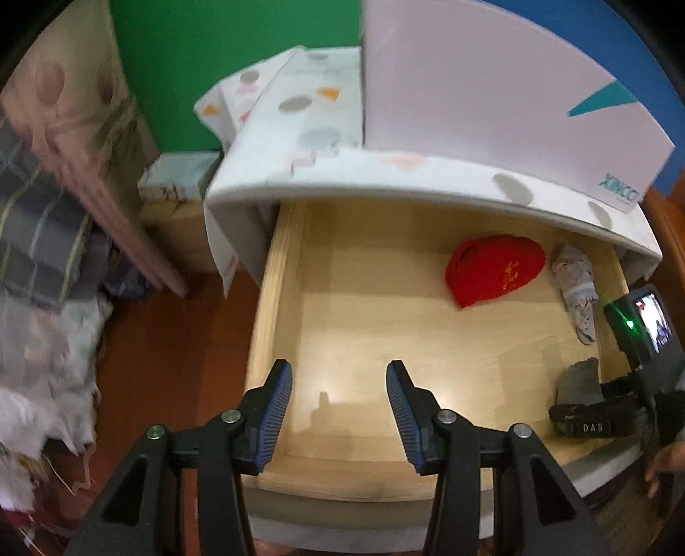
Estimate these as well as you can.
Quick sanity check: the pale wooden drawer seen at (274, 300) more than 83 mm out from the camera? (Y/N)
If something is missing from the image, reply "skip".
Y
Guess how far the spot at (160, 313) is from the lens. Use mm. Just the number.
608
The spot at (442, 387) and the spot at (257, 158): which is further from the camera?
spot at (442, 387)
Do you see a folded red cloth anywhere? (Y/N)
Y
